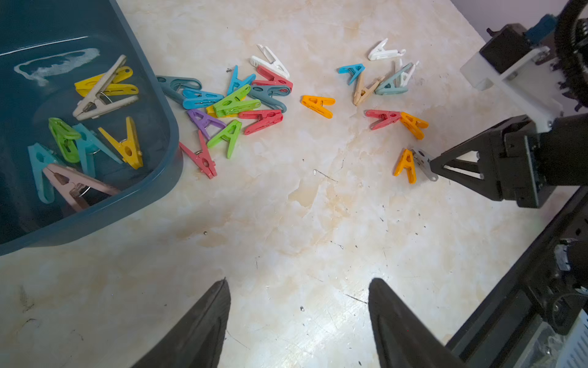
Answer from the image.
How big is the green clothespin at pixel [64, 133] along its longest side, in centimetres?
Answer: 4.8 cm
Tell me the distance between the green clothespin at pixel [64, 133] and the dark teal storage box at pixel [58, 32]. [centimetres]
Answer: 13.1 cm
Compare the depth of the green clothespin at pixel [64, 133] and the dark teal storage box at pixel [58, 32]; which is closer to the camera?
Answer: the green clothespin
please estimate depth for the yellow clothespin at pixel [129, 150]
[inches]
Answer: 8.5 in
